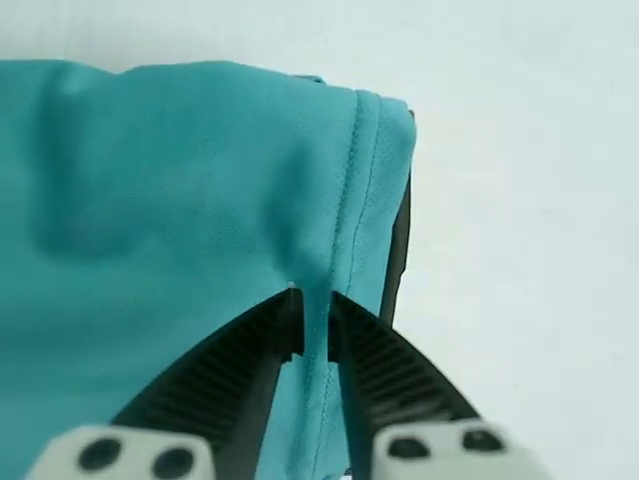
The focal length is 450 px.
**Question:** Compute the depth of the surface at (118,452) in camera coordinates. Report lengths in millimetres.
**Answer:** 72 mm or so.

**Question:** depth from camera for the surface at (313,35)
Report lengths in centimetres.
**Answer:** Roughly 24.4 cm.

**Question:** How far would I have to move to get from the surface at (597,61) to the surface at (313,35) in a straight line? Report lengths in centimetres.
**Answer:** About 18.9 cm.

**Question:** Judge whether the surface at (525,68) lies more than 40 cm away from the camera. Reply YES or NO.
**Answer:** NO

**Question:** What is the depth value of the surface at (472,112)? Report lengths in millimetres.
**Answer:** Maybe 265 mm.

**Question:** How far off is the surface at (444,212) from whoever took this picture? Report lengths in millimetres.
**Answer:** Roughly 266 mm from the viewpoint.

